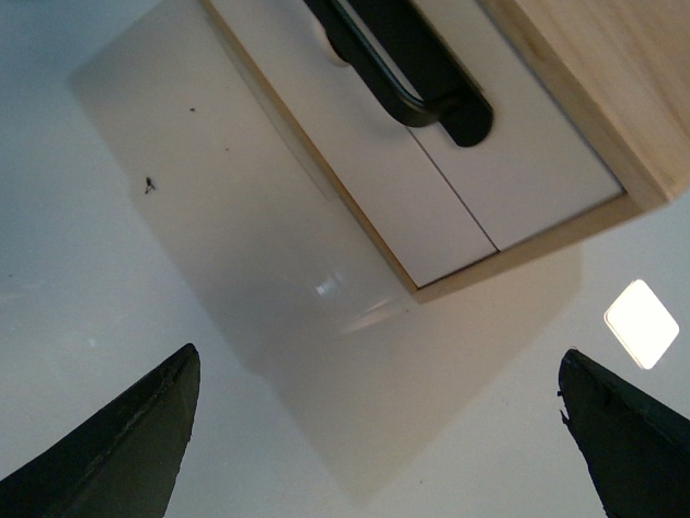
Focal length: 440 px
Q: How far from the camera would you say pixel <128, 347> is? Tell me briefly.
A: It's roughly 289 millimeters from the lens.
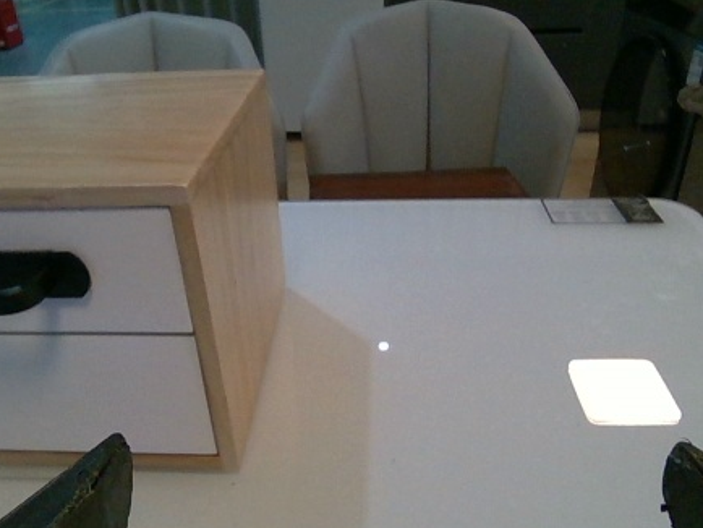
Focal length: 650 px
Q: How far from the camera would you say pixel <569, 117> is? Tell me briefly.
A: It's roughly 1101 millimeters from the lens.
